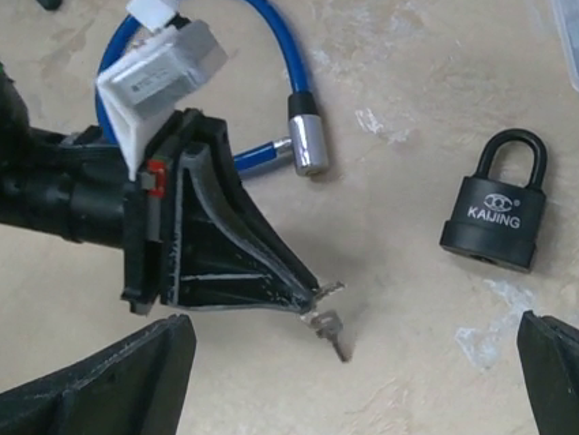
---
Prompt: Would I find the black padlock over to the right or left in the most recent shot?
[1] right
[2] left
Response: [1]

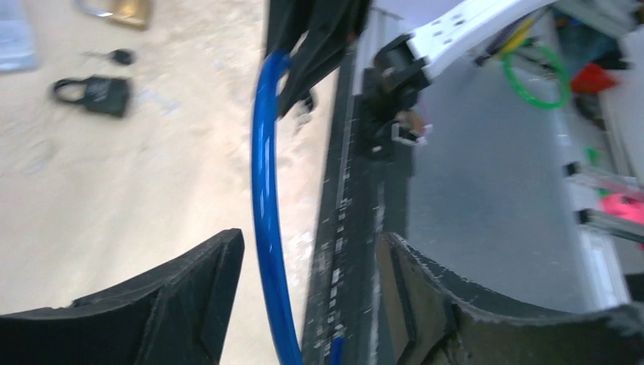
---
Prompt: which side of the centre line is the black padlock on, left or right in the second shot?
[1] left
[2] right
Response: [1]

